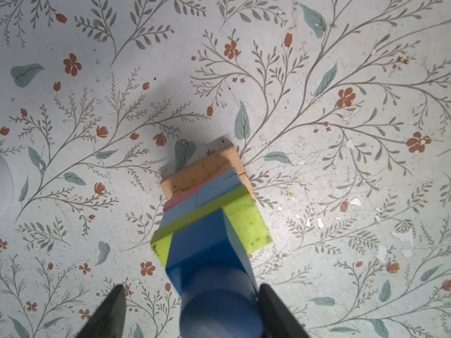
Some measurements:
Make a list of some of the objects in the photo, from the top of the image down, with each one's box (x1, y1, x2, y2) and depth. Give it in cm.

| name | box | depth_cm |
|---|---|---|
| wooden block | [160, 146, 256, 199] | 21.4 |
| light blue block | [160, 169, 242, 226] | 14.6 |
| lime green block | [151, 185, 273, 267] | 12.4 |
| blue rectangular block | [166, 209, 257, 294] | 10.0 |

